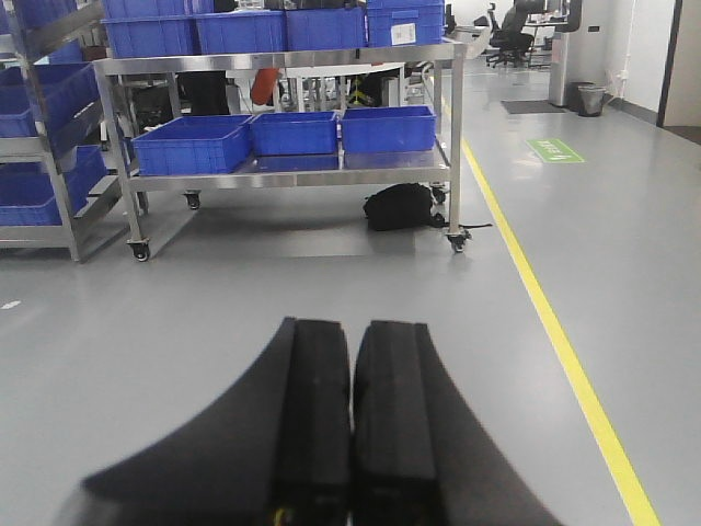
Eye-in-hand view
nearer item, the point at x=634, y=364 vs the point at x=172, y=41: the point at x=634, y=364
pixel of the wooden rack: not in frame
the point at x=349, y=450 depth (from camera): 0.3 feet
